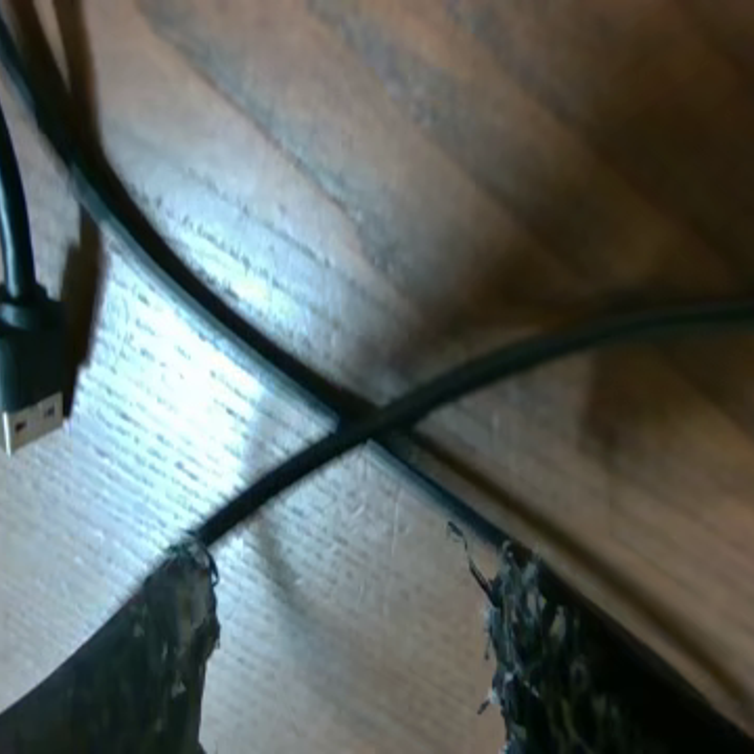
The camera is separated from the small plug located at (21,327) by 12.0 cm.
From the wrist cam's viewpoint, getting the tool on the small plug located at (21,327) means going up.
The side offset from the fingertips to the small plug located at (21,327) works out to 5.6 cm to the left.
